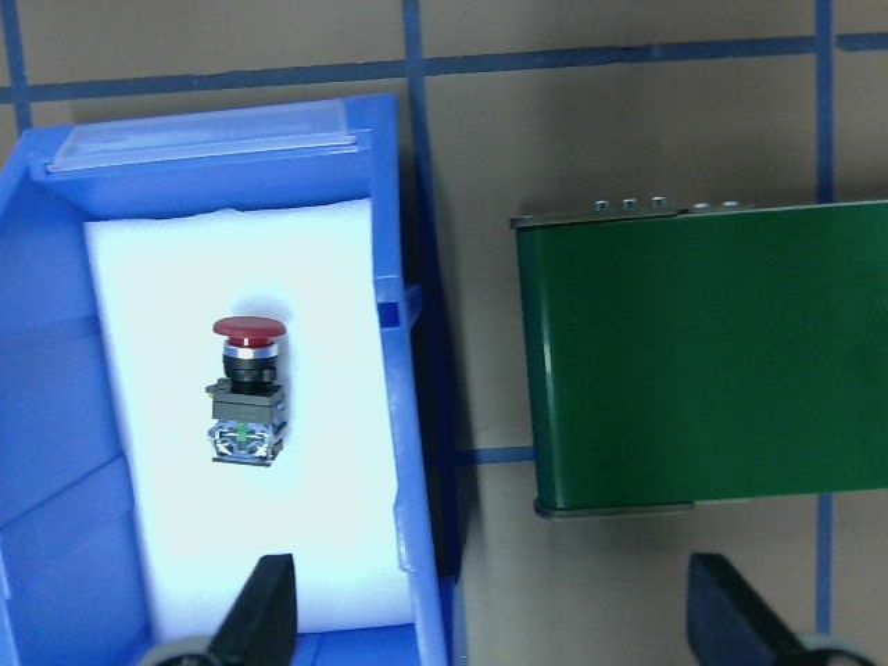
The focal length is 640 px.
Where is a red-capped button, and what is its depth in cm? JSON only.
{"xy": [247, 332], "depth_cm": 34.7}
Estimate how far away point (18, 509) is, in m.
0.299
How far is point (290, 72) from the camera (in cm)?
38.1
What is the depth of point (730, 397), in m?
0.335
